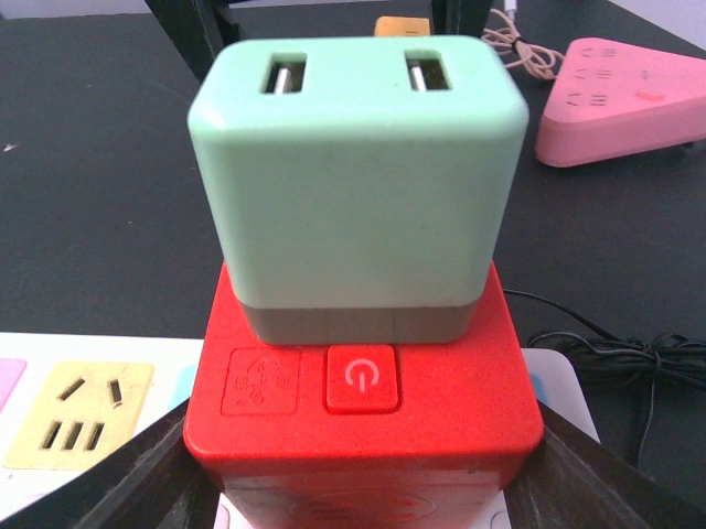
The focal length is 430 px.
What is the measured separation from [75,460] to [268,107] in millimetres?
126

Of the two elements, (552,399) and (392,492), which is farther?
(552,399)

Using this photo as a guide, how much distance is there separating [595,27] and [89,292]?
53.4 centimetres

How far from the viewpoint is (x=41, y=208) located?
0.237 meters

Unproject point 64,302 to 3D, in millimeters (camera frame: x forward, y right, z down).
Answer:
(195, -129, 17)

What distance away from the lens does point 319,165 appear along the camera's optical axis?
0.051 metres

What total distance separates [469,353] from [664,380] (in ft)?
0.484

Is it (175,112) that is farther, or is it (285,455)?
(175,112)

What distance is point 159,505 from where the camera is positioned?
6.7cm

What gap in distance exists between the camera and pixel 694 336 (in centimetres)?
19.1

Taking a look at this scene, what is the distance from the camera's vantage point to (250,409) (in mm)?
71

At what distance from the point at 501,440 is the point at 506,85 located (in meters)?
0.052

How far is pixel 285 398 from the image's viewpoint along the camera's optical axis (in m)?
0.073

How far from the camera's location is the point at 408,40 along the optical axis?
62 mm

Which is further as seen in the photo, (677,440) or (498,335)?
(677,440)

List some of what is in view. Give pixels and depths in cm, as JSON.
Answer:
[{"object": "red cube", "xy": [364, 385], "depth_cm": 7.3}, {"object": "mint plug", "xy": [353, 165], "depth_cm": 5.1}]

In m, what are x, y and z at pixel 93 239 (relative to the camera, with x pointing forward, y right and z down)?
(0.222, -0.132, -0.014)

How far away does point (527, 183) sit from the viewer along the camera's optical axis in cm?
26.4
